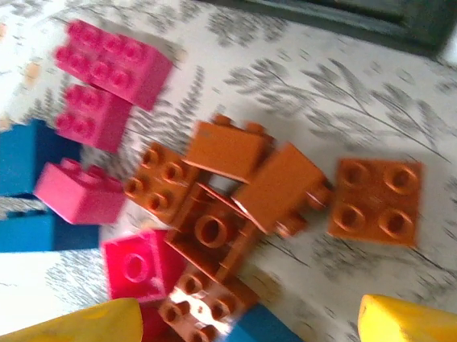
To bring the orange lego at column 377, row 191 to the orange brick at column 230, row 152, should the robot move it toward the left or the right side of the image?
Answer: left
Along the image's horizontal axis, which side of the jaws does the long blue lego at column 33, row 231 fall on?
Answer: left
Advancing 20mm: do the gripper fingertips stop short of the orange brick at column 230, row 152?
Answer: yes
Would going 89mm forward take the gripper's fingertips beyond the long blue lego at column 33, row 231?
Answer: yes
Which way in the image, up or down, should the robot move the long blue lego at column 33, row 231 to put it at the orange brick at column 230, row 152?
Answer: up
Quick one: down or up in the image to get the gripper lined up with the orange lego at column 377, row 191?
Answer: up
